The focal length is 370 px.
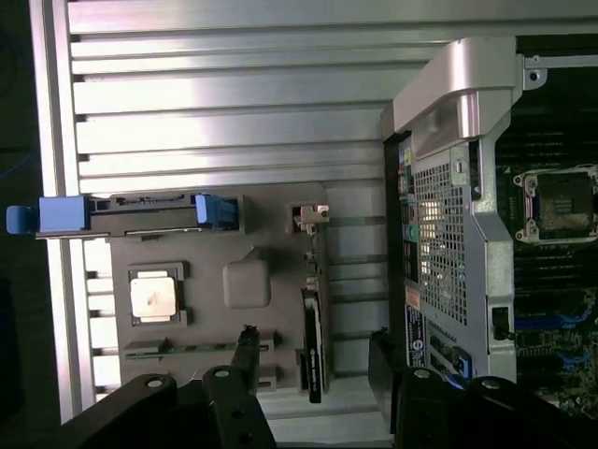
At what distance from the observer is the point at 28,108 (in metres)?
1.194

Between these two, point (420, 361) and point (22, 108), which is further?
point (22, 108)

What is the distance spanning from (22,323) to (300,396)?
1.231 m

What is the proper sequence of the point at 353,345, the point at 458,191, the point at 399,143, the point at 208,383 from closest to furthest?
1. the point at 208,383
2. the point at 458,191
3. the point at 399,143
4. the point at 353,345

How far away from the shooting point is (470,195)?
229mm

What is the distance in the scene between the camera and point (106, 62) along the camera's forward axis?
1.217 ft

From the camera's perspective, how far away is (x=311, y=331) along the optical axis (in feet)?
0.988

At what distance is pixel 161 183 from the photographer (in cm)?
37.6

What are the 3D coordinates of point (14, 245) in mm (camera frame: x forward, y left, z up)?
(1197, 935, -55)

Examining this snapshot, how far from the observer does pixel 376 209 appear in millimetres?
381

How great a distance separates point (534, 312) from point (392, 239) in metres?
0.163

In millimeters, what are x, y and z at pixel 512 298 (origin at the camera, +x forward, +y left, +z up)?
(215, -127, -41)

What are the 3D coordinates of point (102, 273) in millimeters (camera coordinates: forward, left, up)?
(377, 202, -46)

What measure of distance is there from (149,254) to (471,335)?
11.66 inches

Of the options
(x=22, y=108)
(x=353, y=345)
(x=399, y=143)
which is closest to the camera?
(x=399, y=143)

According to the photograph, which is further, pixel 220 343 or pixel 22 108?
pixel 22 108

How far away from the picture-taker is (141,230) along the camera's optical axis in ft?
0.726

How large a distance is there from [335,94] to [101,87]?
23.9 cm

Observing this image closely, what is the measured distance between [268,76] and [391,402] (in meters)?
0.341

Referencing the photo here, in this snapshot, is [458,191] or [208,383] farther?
[458,191]

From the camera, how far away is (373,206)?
0.381m

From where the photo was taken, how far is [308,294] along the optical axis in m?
0.308

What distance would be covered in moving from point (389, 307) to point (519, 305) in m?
0.132
